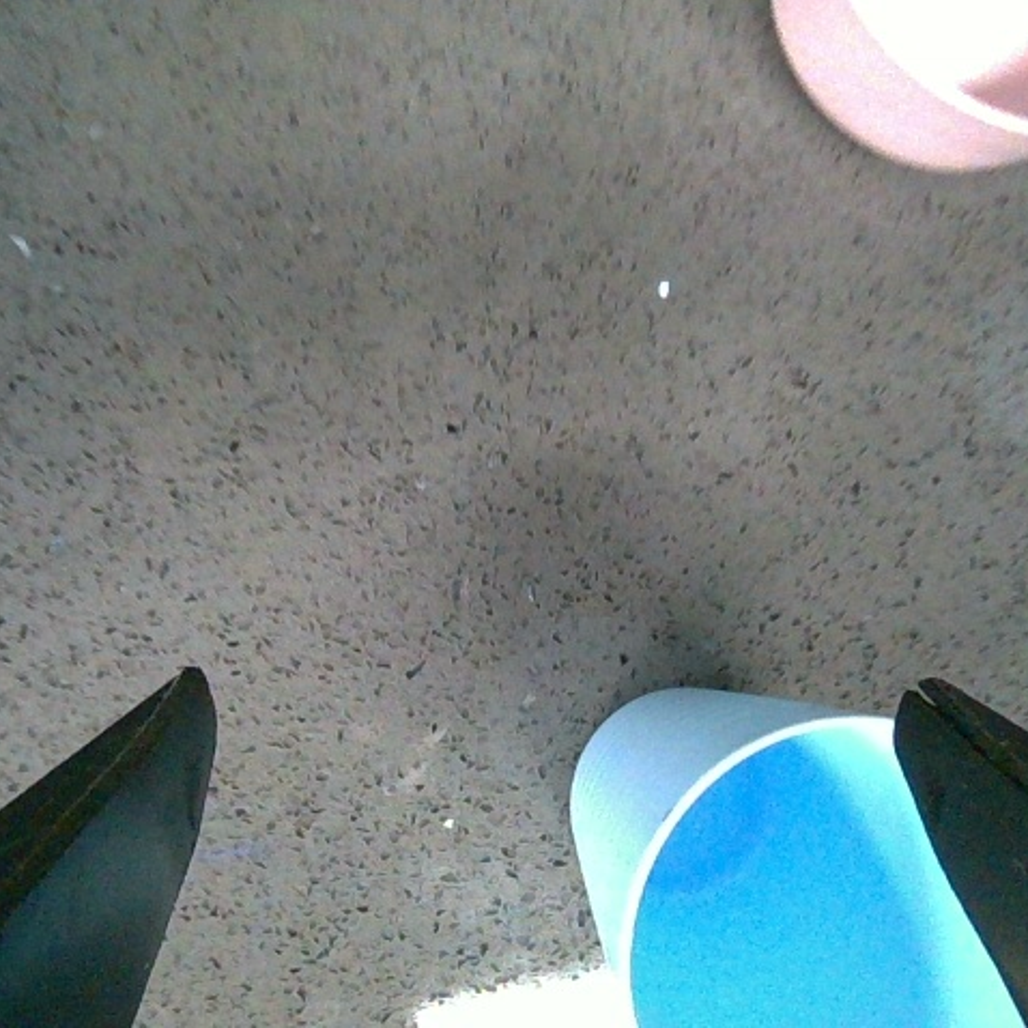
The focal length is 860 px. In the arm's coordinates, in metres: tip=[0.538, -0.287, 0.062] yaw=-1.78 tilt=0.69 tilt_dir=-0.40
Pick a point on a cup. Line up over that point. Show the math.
Cup: at (766, 882)
Spot straight below the gripper: (428, 679)
Gap right in the image ≈ 0.082 m
Gap up in the image ≈ -0.047 m
Image right, in the arm's axes = (cos(yaw), sin(yaw)) = (cos(-1.78), sin(-1.78)) = (-0.208, -0.978)
Image up, in the arm's axes = (-sin(yaw), cos(yaw)) = (0.978, -0.208)
Move = gap right × image right + gap up × image up = 0.082 × (-0.208, -0.978) + (-0.047) × (0.978, -0.208) = (-0.063, -0.070) m
Target = tip + move = (0.538, -0.287) + (-0.063, -0.070) = (0.475, -0.357) m
Distance to move = √((-0.063)² + (-0.070)²) = 0.094 m
Already lined up (within 0.02 m)? 0.094 ≥ 0.02, so no
